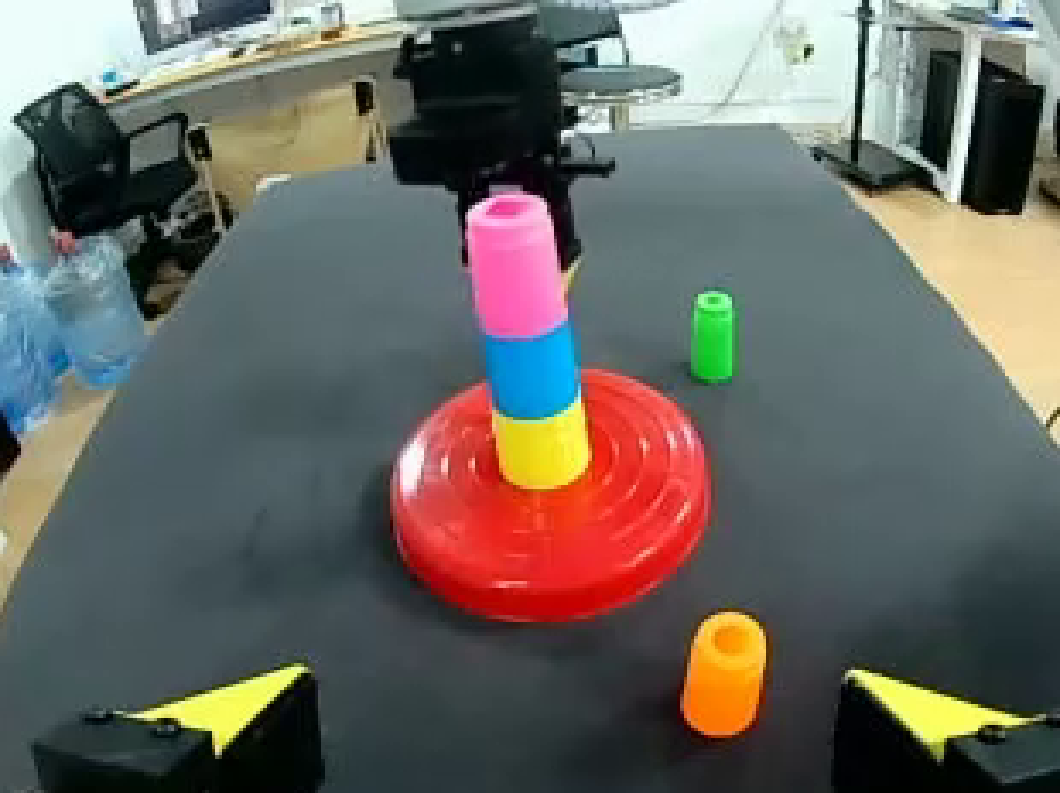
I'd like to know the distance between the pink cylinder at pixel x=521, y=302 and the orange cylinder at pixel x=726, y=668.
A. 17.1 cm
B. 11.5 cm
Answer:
A
